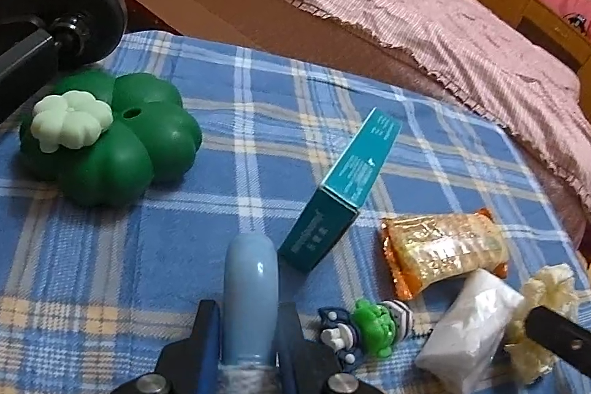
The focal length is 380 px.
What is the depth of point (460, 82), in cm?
66.5
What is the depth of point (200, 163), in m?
0.205
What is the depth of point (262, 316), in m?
0.110
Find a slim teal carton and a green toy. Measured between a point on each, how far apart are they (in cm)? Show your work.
Slim teal carton: at (336, 201), depth ≈ 14.1 cm
Green toy: at (149, 143), depth ≈ 17.3 cm
Offset in the image plane ≈ 8.6 cm
Depth offset = 17.3 - 14.1 = 3.2 cm
Straight-line distance = √(offset in the image plane² + depth offset²) = √(8.6² + 3.2²) = 9.2 cm
